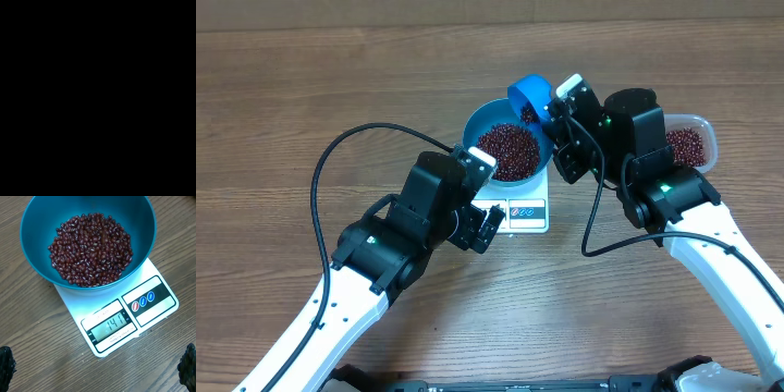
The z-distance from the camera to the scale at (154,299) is 0.27 m.
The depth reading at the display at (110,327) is 0.26 m.
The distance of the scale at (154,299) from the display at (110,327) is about 0.08 m.
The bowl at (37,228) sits 0.25 m from the camera.
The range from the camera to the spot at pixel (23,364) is 0.27 m.
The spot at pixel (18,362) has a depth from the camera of 0.27 m.
